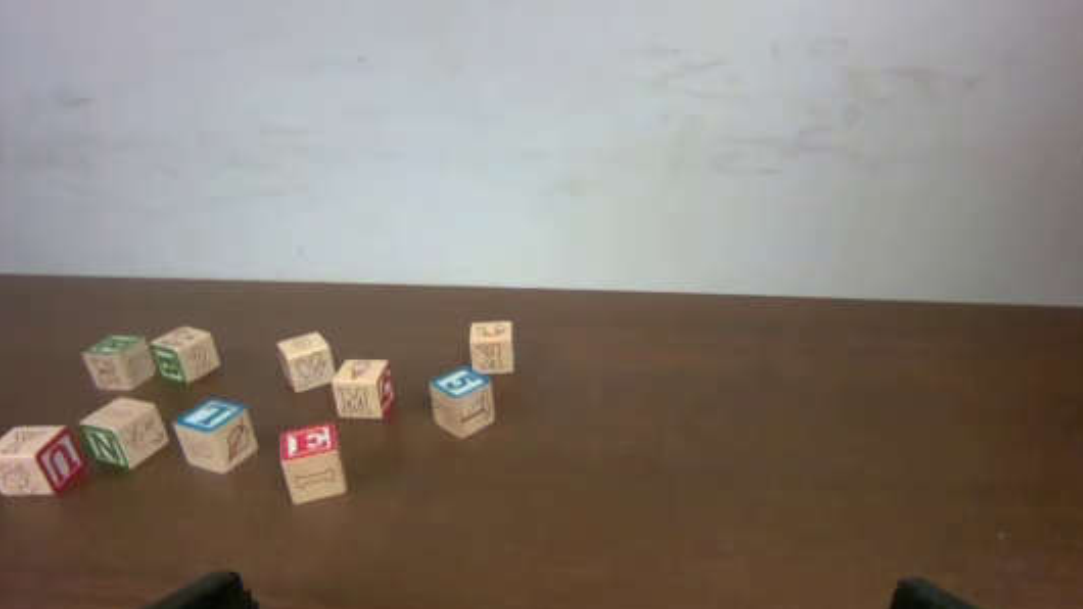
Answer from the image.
1. How wide is the pale block located at 217,436, for grasping purposes in cm? Just the number.
4.0
